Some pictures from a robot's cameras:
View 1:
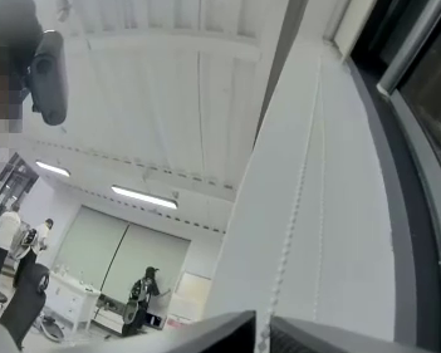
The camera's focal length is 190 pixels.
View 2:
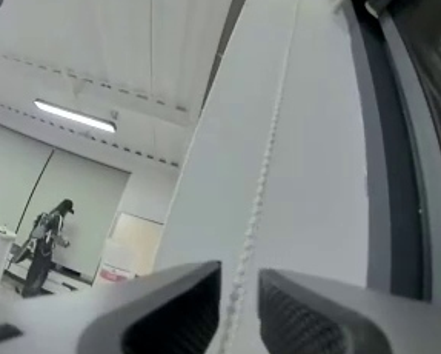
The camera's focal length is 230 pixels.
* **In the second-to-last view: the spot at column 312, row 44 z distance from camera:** 70.7 centimeters.
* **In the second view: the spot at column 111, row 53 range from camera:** 189.7 centimeters.
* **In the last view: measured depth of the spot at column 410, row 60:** 26.6 centimeters.
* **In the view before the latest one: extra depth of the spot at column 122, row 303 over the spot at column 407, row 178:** 287.0 centimeters.
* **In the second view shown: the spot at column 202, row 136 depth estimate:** 23.9 centimeters.
